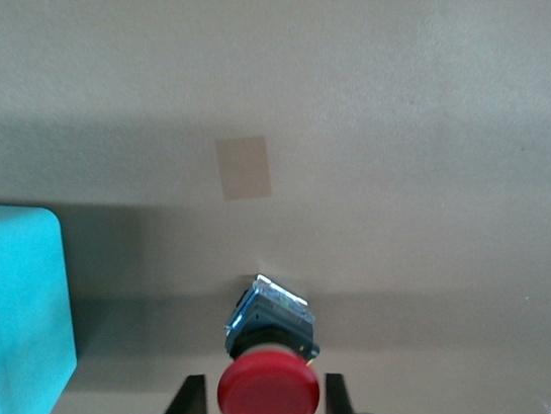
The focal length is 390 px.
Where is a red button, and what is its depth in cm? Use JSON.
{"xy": [268, 392], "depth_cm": 14.2}
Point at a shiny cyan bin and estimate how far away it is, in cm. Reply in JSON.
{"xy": [18, 333], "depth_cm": 15.4}
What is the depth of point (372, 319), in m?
0.22
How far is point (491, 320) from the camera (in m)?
0.23
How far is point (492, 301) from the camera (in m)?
0.22
